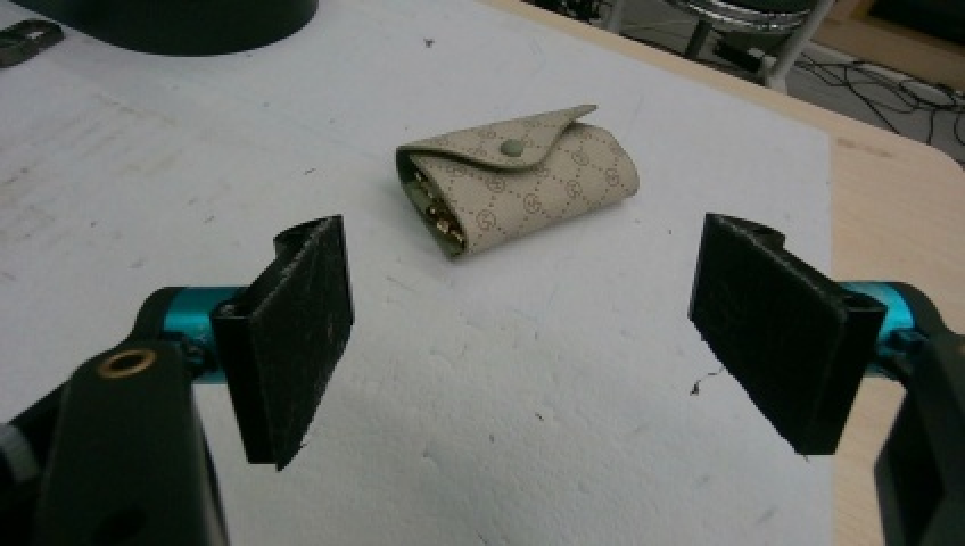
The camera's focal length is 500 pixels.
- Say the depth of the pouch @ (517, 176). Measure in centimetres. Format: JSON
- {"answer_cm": 21.7}
